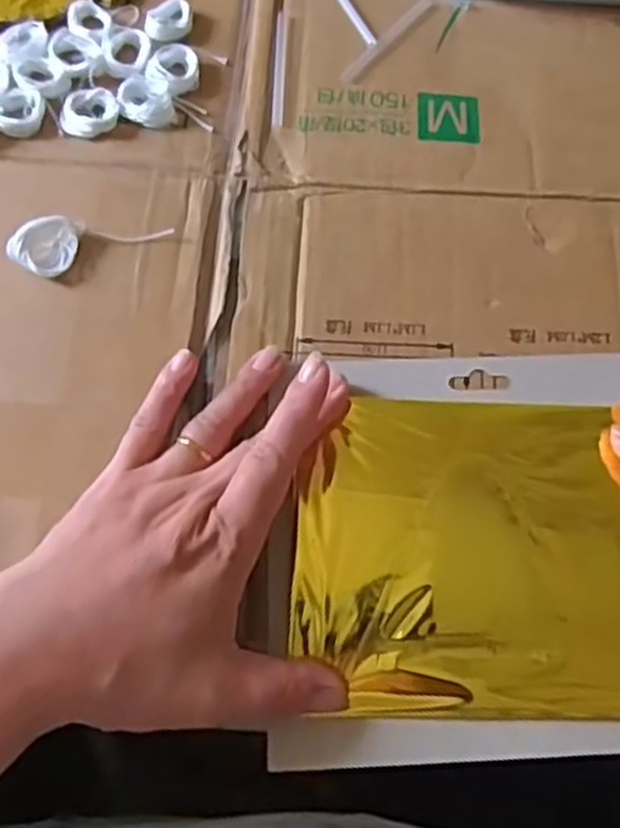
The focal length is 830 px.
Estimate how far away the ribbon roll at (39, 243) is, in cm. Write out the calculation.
Edges: (5, 247), (79, 247)
True span ≈ 3.5 cm
Span in the image = 79 − 5 = 74 px
Distance from the camera = focal length × true span / span in the image = 830 × 3.5 / 74 = 39.3 cm
